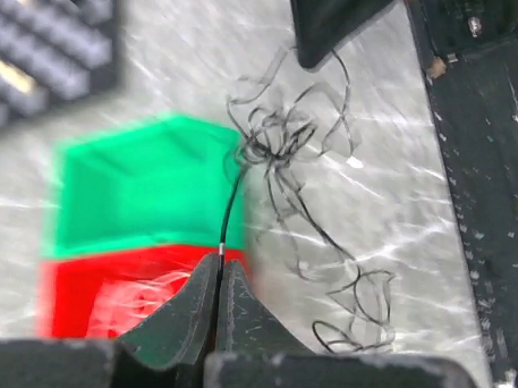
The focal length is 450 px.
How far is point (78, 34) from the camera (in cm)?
59.3
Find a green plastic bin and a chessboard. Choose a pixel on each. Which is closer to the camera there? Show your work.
Green plastic bin: pixel (151, 184), depth ≈ 49.7 cm
Chessboard: pixel (35, 48), depth ≈ 62.2 cm
Depths: 49.7 < 62.2
Closer to the camera: green plastic bin
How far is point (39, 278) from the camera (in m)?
0.530
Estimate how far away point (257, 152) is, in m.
0.459
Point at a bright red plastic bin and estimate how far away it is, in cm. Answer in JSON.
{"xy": [99, 295], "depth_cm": 44.5}
